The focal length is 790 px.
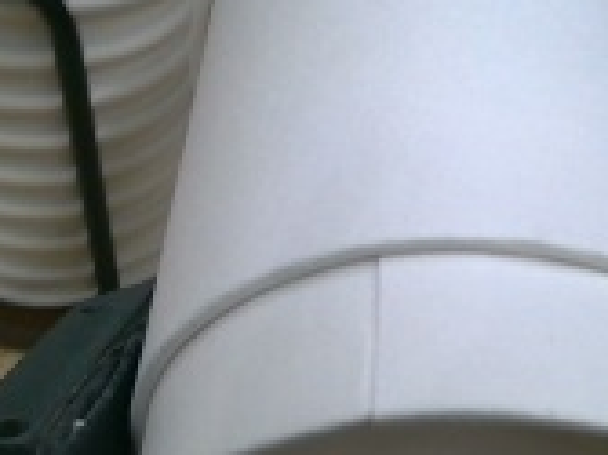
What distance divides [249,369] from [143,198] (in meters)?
0.18

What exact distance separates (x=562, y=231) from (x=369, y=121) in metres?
0.02

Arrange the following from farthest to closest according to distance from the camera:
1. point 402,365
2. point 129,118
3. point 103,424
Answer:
point 129,118 → point 103,424 → point 402,365

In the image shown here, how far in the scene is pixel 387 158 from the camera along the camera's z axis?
66mm

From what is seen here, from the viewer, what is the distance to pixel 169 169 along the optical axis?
23.7cm

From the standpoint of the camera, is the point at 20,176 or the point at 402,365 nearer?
the point at 402,365

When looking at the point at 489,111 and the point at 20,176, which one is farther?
the point at 20,176

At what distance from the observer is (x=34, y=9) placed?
172 mm

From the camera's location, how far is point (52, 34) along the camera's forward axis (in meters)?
0.18

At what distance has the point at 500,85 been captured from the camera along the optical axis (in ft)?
0.23

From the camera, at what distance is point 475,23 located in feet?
0.24

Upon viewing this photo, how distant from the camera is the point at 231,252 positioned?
0.07m

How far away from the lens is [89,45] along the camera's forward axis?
18.9 cm

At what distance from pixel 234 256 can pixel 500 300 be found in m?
0.02

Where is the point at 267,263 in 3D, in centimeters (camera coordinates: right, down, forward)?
(-0.3, 0.3, 6.5)

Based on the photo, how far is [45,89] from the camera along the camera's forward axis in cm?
19.2

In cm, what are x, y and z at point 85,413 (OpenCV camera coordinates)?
(-2.0, 1.7, 7.3)

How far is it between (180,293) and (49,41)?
129 millimetres

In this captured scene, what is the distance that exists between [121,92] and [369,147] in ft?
0.48

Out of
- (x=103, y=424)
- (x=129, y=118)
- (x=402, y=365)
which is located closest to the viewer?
(x=402, y=365)

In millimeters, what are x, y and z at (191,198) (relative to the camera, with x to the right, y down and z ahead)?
(-11, -3, 80)

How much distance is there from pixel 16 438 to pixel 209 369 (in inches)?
0.67

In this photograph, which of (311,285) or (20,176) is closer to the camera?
(311,285)
